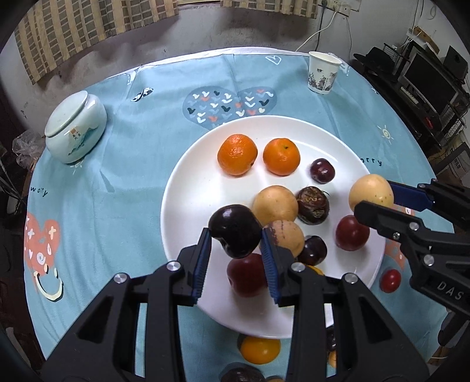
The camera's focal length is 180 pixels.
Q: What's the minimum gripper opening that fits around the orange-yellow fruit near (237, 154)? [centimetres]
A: About 3.9 cm
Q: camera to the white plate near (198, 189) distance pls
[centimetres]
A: About 19.7 cm
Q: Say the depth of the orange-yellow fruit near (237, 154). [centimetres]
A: About 18.4 cm
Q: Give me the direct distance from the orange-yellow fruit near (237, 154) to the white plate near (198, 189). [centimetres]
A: About 5.8 cm
